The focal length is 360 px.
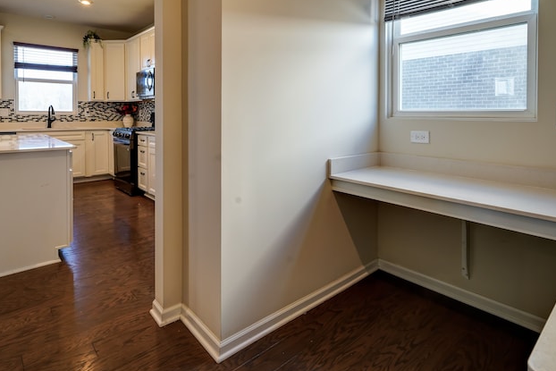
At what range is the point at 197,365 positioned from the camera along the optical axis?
174 cm

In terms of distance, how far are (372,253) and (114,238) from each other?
2.41 meters

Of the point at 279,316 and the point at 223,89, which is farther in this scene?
the point at 279,316

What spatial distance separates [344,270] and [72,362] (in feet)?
5.41

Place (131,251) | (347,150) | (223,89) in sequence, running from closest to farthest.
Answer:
1. (223,89)
2. (347,150)
3. (131,251)

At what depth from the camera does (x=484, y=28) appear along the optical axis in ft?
7.04

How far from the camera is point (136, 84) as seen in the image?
5.79 m

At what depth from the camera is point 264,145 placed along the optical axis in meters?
1.86

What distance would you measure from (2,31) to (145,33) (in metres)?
2.09

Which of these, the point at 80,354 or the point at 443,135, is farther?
the point at 443,135

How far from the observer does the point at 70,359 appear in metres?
1.76

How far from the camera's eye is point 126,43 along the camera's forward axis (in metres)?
6.02

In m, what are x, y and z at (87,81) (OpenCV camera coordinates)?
(-3.26, -1.77, 6.19)

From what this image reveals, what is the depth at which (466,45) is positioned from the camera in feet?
7.40

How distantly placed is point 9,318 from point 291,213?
5.74 ft

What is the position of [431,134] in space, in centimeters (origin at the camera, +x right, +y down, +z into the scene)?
(101, -34, 238)

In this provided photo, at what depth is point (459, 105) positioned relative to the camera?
230 cm

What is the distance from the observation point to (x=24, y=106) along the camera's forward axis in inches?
226

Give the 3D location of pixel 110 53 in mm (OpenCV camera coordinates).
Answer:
(-2794, -2206, 6043)

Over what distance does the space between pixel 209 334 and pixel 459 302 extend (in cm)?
158

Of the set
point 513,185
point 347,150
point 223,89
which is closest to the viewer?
point 223,89

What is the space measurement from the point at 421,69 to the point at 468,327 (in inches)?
65.6

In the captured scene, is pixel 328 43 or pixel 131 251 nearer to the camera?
pixel 328 43
